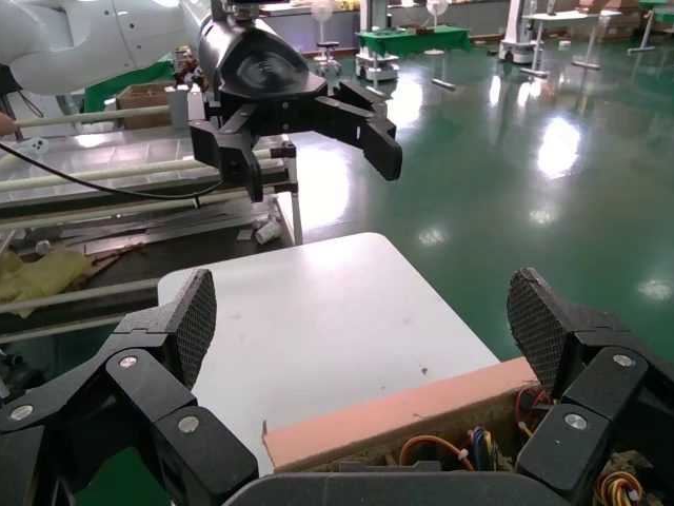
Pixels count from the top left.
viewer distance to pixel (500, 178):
10 feet
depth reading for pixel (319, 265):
3 feet
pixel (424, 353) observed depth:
3 feet
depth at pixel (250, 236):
5 feet
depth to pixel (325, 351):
3 feet
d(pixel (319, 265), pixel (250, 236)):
2 feet
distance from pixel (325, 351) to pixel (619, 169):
10 feet
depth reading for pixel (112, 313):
5 feet
